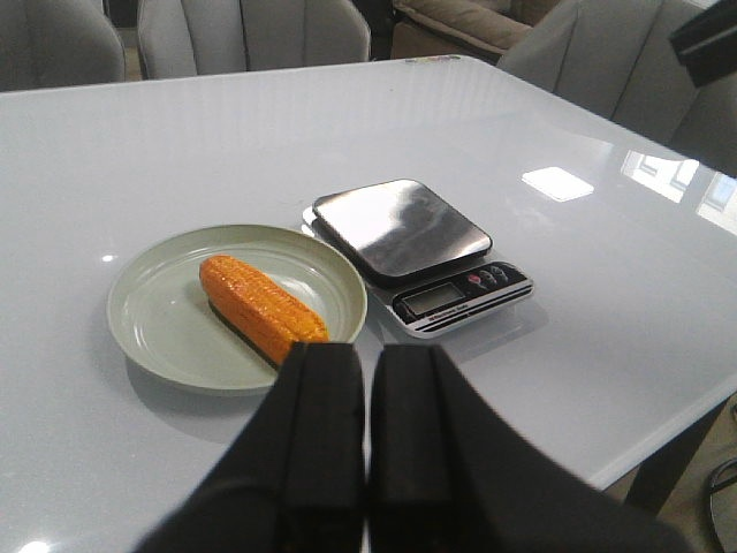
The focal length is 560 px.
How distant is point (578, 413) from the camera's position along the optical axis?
431mm

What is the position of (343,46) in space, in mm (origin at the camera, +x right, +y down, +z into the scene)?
(-55, -439, 1220)

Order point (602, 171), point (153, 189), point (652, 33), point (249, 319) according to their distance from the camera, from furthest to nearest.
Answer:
point (652, 33), point (602, 171), point (153, 189), point (249, 319)

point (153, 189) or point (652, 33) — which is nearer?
point (153, 189)

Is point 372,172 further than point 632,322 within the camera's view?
Yes

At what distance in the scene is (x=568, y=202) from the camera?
27.75 inches

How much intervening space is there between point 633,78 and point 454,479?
4.006ft

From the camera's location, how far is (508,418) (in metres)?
0.418

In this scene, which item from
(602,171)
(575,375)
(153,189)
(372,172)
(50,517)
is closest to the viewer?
(50,517)

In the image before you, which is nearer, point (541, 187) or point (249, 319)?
point (249, 319)

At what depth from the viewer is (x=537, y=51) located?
3.655 ft

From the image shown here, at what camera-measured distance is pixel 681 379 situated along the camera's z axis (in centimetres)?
47.5

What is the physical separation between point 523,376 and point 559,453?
0.070 m

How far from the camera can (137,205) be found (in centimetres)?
58.5

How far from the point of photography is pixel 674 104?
1.082m

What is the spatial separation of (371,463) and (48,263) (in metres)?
0.498

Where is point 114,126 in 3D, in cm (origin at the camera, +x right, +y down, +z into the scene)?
(-32.4, -15.9, 72.4)

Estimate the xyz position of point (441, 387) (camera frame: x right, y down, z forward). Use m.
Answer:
(0.012, 0.023, 0.095)

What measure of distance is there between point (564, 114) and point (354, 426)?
96.2 centimetres

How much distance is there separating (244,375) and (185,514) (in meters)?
0.353

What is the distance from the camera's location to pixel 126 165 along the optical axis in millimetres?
647

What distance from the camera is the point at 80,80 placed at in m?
0.994

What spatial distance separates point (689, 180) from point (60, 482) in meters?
0.818
